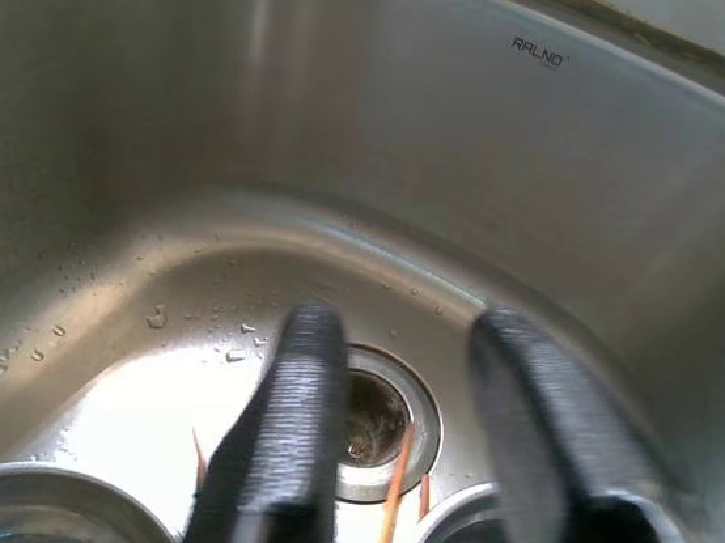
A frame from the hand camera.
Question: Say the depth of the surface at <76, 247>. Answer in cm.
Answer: approximately 32.1 cm

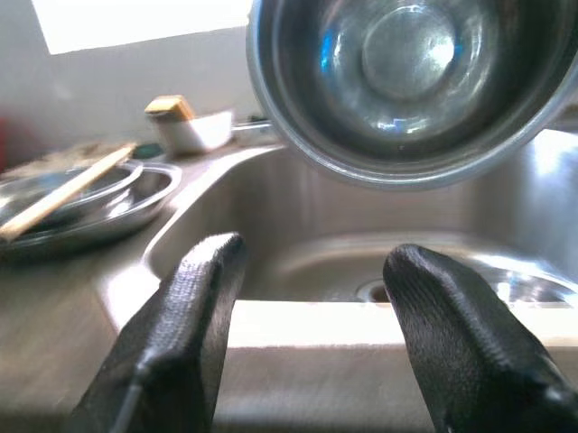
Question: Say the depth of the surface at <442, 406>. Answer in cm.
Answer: approximately 7.2 cm

